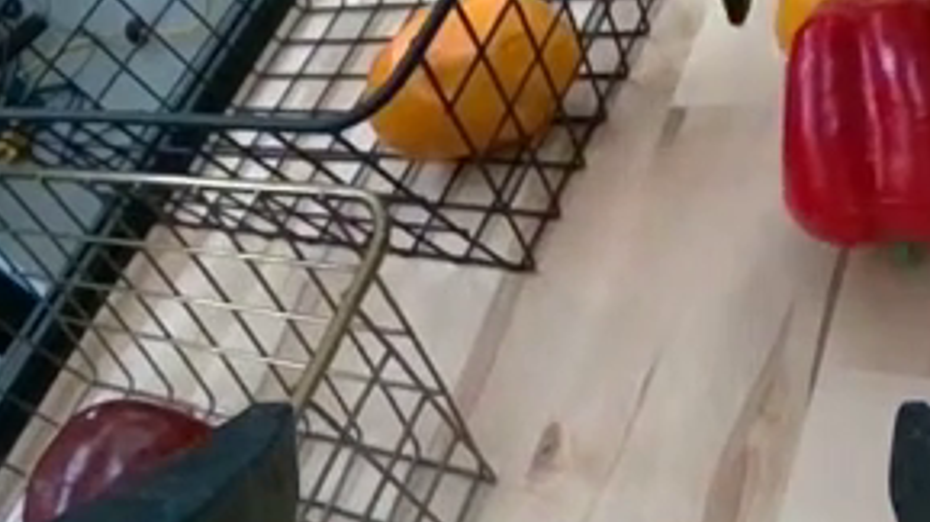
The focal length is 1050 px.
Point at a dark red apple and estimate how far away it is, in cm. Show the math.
Location: (120, 436)
Opposite edges: (31, 483), (182, 409)
Span in pixels = sqrt((182 - 31)^2 + (483 - 409)^2) = 168 px
Actual span: about 5.4 cm
Depth = focal length * actual span / span in pixels = 1050 * 5.4 / 168 = 33.8 cm
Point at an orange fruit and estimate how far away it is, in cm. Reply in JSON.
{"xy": [506, 59], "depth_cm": 41.1}
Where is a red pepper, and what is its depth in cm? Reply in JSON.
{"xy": [899, 136], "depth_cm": 30.1}
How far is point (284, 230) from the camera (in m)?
0.48
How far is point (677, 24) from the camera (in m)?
0.45
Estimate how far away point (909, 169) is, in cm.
30.1
